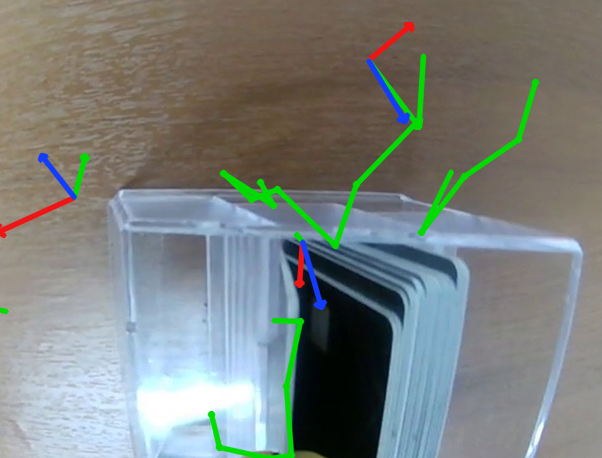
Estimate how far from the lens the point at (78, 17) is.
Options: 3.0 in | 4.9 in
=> 4.9 in
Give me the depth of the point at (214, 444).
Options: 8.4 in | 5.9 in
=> 5.9 in
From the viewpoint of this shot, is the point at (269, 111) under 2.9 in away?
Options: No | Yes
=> No
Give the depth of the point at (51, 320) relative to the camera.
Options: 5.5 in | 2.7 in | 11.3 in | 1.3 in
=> 5.5 in
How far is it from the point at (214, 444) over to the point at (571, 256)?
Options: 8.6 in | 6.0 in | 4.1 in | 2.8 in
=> 6.0 in
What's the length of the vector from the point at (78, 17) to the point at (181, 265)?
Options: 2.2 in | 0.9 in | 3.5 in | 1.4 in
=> 3.5 in
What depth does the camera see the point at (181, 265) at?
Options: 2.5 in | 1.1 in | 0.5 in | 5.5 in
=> 5.5 in
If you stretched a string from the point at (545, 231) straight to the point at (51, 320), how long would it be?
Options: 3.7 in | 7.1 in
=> 7.1 in
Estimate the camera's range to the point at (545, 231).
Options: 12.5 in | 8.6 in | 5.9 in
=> 5.9 in
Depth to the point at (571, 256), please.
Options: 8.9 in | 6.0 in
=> 6.0 in
